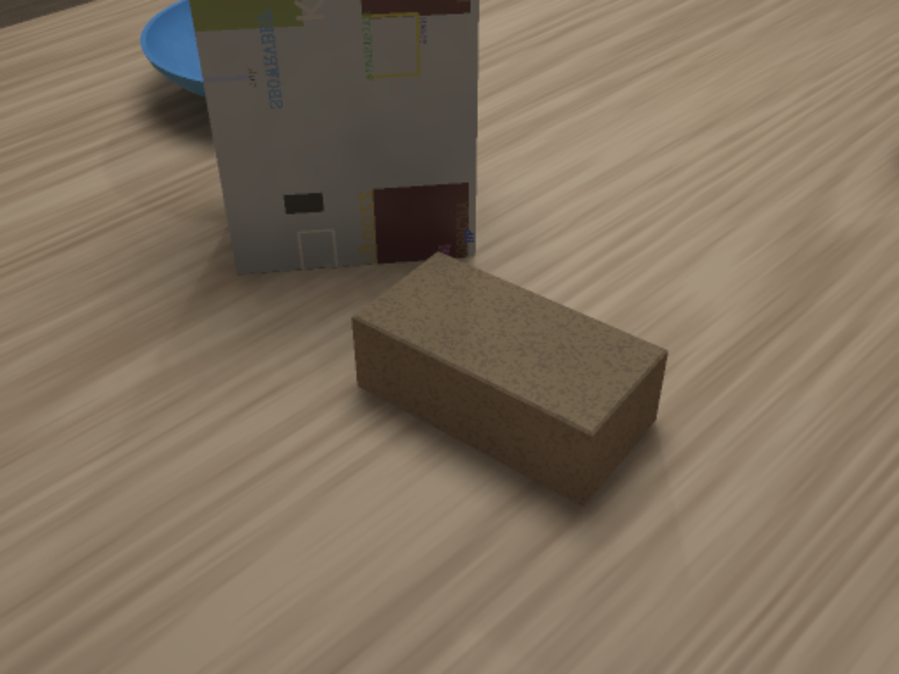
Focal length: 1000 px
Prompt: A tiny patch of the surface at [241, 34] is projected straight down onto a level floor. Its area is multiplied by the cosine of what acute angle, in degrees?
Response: Approx. 90°.

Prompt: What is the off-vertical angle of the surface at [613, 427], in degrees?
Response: Approx. 1°.

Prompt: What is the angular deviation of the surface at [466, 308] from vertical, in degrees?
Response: Approx. 90°.

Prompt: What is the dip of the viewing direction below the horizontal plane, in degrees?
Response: Approx. 40°.

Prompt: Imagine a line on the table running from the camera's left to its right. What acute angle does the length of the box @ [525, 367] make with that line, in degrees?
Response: Approx. 37°.

